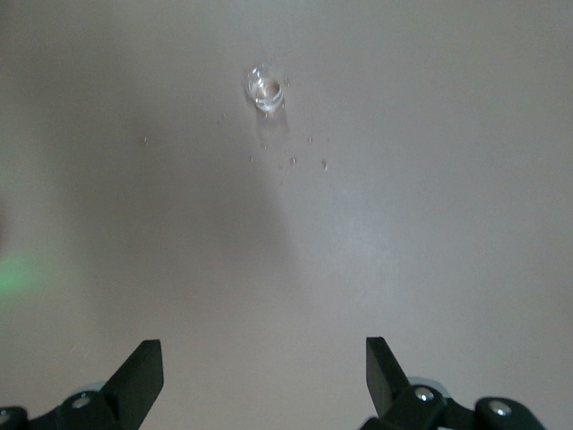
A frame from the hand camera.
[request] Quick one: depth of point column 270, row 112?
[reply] 535 millimetres
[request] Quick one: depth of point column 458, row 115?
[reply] 521 millimetres
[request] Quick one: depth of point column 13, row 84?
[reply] 554 millimetres
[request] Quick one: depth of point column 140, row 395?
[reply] 126 millimetres
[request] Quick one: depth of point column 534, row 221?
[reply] 521 millimetres
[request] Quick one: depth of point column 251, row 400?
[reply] 551 millimetres
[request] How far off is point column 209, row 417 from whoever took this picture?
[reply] 556 millimetres
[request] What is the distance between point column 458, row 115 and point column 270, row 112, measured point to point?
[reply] 286 millimetres
